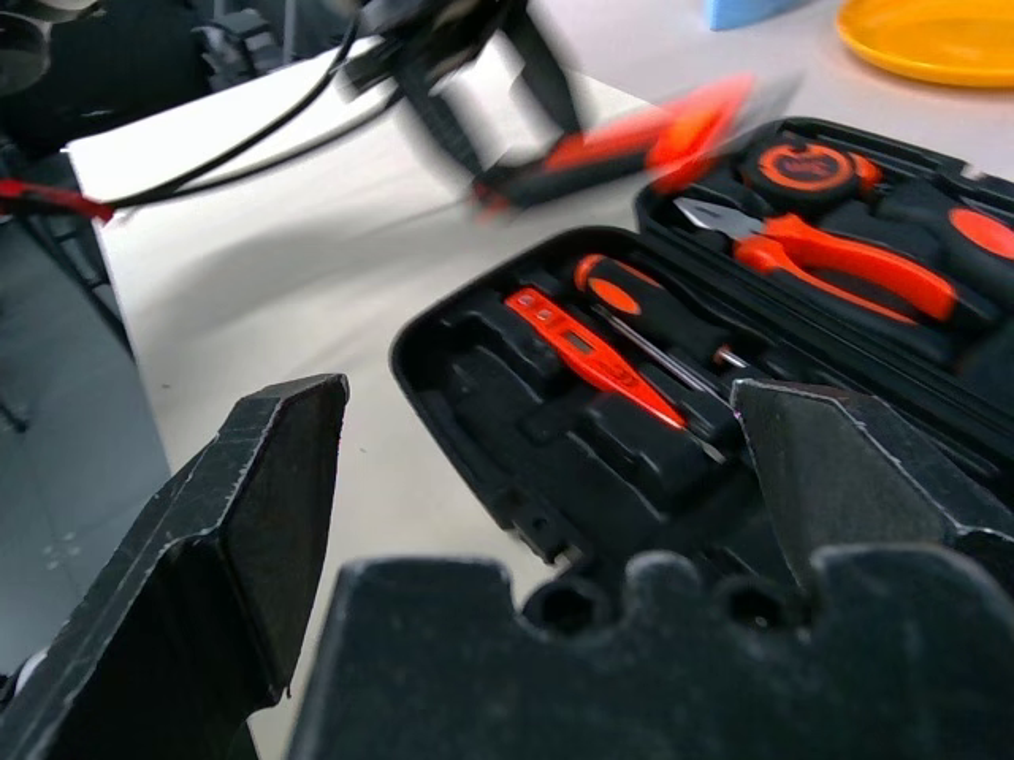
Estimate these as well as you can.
Q: need width of the slim orange tester screwdriver at 594,358
A: About 1.8 cm.
Q: Checking: how far is the slim orange tester screwdriver at 594,358 from my camera right now?
A: About 25.5 cm.
Q: Who is nearer to the camera, the orange-and-black screwdriver at 648,311 or the tape measure at 802,168?
A: The orange-and-black screwdriver.
